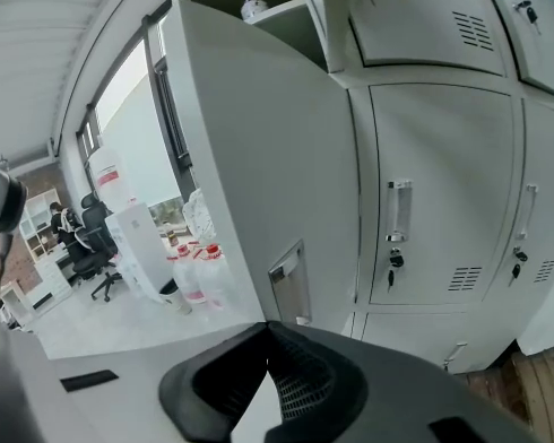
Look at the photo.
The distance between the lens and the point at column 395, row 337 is 34.3 centimetres.
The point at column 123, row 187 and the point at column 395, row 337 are 171.1 centimetres apart.
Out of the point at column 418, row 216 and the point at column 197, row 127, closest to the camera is the point at column 197, row 127.
